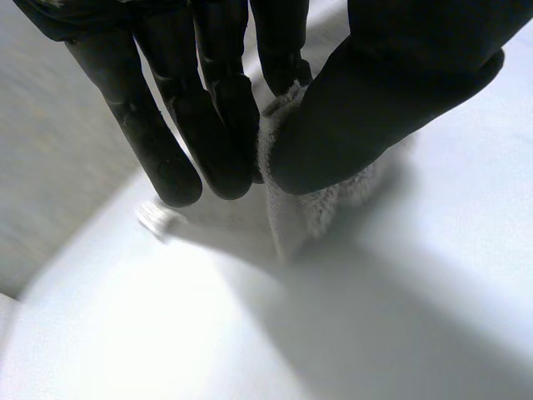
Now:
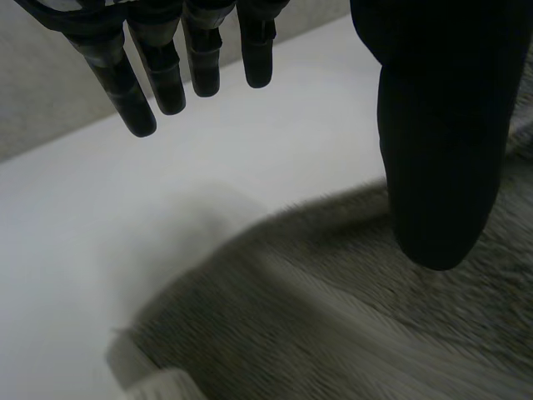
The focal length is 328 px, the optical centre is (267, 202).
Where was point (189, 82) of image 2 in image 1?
[242, 66]
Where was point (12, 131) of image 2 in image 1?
[132, 150]
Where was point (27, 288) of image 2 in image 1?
[177, 233]
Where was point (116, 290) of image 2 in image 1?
[229, 214]
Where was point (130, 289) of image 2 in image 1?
[237, 211]
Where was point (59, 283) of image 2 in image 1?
[194, 224]
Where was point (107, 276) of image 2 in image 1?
[221, 209]
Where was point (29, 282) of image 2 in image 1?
[177, 229]
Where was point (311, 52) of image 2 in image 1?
out of view
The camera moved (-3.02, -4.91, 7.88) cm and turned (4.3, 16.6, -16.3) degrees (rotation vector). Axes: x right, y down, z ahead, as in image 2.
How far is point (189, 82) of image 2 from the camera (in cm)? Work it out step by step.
Same point in image 1: (242, 66)
Lens distortion: small
Corrected for the turn = (242, 66) rotated by (-4.3, -16.6, 16.3) degrees = (183, 73)
Shift in y = 73 - 82 = -9 px, too small to triangulate
Depth by eye: about 60.5 cm
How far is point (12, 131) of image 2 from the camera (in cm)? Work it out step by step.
Same point in image 1: (132, 150)
Lens distortion: small
Corrected for the turn = (132, 150) rotated by (-4.3, -16.6, 16.3) degrees = (28, 112)
Shift in y = 112 - 131 = -19 px
Pixels from centre = 112 - 202 = -90 px
Depth = (focal length * move down - pixels from centre * move ahead) / shift = (328 * (-4.91) - (-90) * 7.88) / (-19) = (-1610.48 - (-709.2)) / (-19) = -901.28 / (-19) = 47.4 cm
